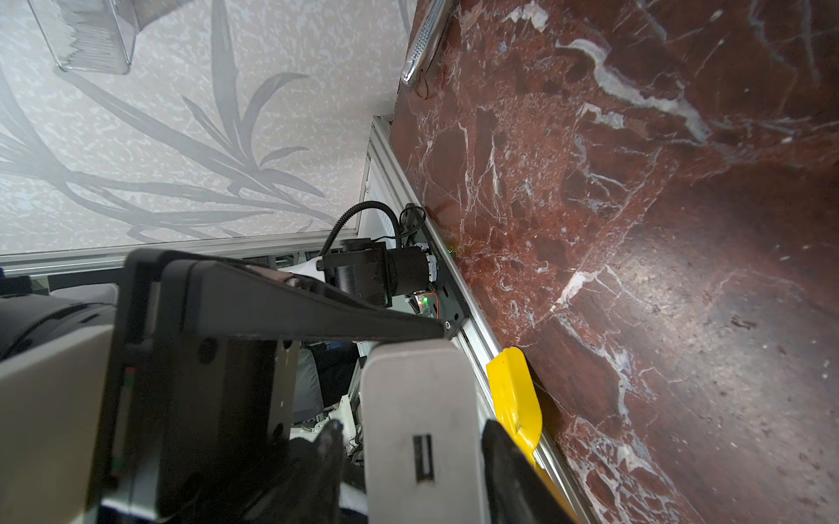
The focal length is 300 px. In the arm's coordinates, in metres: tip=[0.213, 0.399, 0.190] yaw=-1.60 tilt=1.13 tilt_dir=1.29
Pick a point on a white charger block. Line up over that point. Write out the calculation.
White charger block: pixel (424, 470)
Going straight down, the gripper lands at: (692, 326)
Gap right in the image ≈ 0.018 m (measured parallel to the ground, though from here the point appears left of the landing spot)
Gap up in the image ≈ 0.005 m (measured parallel to the ground, though from here the point appears below the landing spot)
Image right, in the arm's axes = (cos(yaw), sin(yaw)) = (cos(-1.60), sin(-1.60)) = (-0.029, -1.000)
Image up, in the arm's axes = (-sin(yaw), cos(yaw)) = (1.000, -0.029)
Move = gap right * image right + gap up * image up = 0.018 * (-0.029, -1.000) + 0.005 * (1.000, -0.029) = (0.004, -0.018) m
Target = tip + move = (0.213, 0.399) + (0.004, -0.018) = (0.217, 0.381) m
Length of the move = sqrt(0.004^2 + (-0.018)^2) = 0.018 m
Lined up before the move (within 0.02 m)? 0.018 < 0.02, so yes
